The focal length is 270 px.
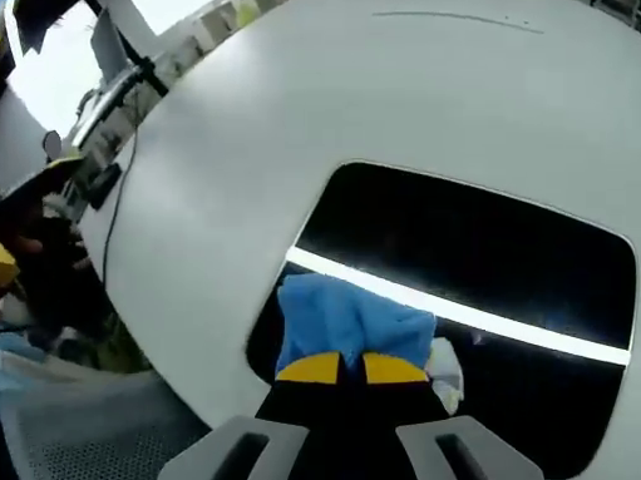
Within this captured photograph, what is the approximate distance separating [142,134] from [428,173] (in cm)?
55.1

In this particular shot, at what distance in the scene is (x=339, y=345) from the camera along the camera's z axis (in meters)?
0.109

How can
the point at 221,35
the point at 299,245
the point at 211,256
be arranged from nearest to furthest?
the point at 299,245, the point at 211,256, the point at 221,35

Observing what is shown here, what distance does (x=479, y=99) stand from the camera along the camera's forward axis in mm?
178

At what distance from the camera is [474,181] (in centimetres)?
15.0

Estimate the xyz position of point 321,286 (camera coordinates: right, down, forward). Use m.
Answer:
(0.001, 0.023, 0.132)

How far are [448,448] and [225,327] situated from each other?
0.514ft

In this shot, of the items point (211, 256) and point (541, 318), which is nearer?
point (541, 318)

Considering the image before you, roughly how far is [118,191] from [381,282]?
0.453 m

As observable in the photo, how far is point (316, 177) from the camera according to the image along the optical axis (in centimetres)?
19.6

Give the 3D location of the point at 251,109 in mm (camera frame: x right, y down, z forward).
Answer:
(-84, -155, 282)

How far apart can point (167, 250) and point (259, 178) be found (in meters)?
0.115

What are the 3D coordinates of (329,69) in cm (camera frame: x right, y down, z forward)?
(0.8, -20.4, 27.0)

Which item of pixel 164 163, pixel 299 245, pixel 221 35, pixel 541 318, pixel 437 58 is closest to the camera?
pixel 541 318

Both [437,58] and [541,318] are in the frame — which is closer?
[541,318]

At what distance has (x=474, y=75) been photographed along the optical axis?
0.632ft

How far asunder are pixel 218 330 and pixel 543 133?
29.3cm

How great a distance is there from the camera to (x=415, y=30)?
26.6 cm

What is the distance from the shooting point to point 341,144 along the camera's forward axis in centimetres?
20.3

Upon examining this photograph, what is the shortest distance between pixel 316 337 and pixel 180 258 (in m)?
0.160

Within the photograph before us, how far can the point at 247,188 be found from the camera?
0.218 meters

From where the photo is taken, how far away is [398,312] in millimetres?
114

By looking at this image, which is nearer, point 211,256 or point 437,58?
point 211,256
